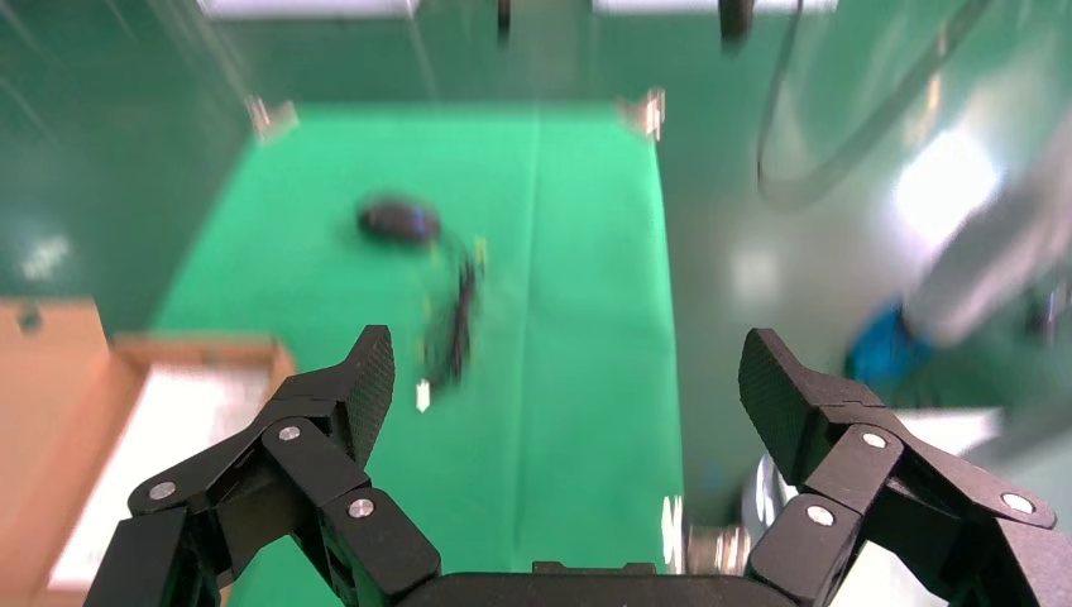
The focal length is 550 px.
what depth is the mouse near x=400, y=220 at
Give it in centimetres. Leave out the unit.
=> 65.1
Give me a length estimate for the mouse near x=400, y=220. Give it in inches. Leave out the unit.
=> 3.9
